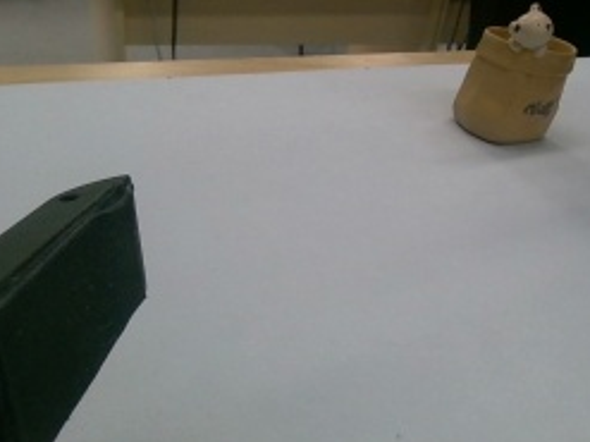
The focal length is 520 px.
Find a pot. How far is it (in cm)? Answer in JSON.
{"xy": [512, 96], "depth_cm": 39.5}
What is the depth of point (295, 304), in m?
0.230
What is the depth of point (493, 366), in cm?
21.6
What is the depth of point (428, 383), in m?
0.204
